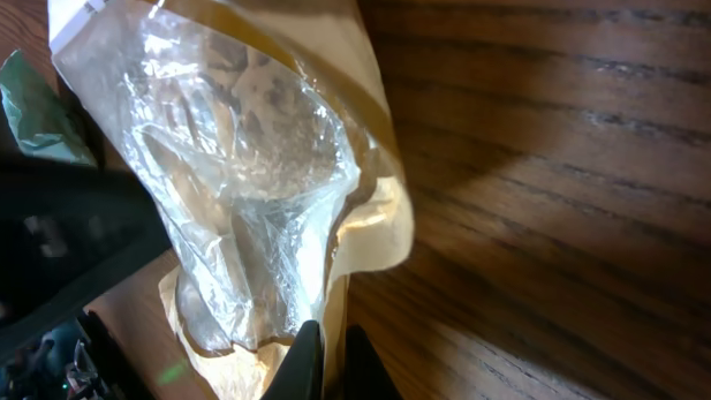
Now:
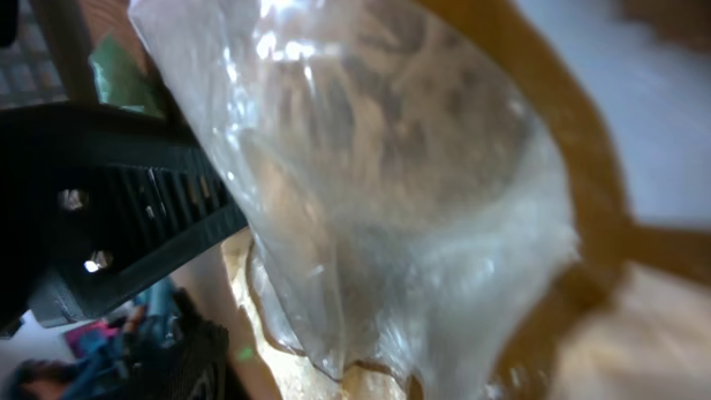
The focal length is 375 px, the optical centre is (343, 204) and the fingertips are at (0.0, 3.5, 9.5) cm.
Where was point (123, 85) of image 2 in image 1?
[35, 109]
